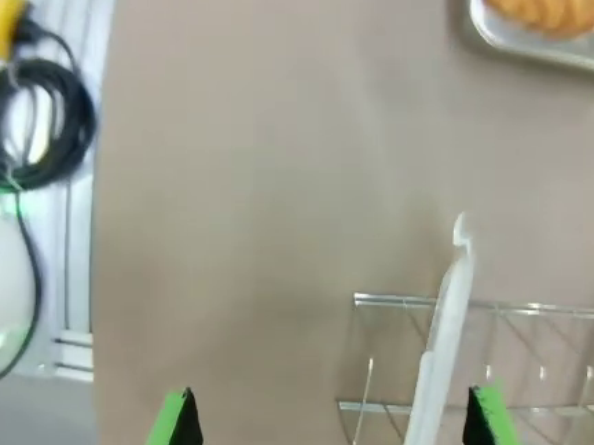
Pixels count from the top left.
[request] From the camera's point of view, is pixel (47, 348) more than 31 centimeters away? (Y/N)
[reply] Y
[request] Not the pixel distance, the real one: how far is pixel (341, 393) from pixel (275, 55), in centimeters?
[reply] 26.2 centimeters
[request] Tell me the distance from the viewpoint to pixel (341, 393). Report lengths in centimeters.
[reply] 37.4 centimeters
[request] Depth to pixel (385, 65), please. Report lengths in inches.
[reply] 13.8 inches
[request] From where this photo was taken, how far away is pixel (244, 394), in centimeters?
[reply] 37.6 centimeters
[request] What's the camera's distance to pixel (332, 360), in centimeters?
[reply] 37.2 centimeters
